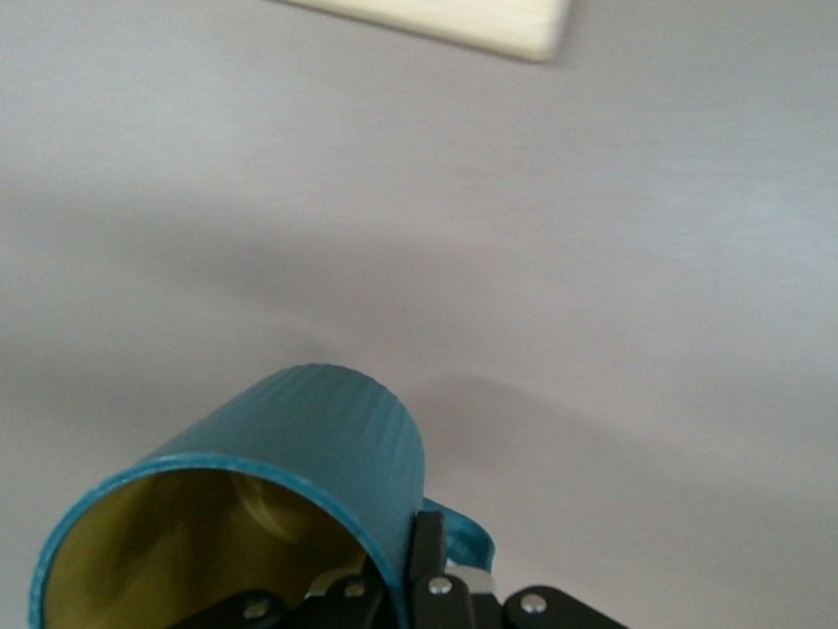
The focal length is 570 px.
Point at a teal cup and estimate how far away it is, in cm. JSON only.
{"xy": [293, 486], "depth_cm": 12.0}
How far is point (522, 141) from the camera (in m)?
0.265
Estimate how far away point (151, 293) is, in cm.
29.8
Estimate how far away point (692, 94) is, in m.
0.252
